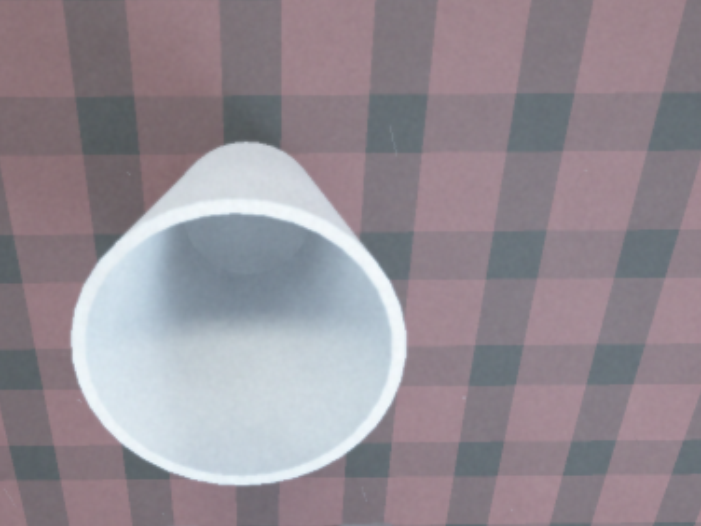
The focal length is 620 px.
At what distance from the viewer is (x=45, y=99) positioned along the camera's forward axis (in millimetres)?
212

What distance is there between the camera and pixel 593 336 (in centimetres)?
28.5

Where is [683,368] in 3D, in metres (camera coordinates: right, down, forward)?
(0.146, 0.047, 0.298)

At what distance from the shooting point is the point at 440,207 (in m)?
0.251

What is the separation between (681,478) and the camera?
1.072ft

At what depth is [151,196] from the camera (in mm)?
232

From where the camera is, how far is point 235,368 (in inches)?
7.71

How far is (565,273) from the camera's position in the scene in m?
0.270

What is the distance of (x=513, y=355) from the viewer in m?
0.284
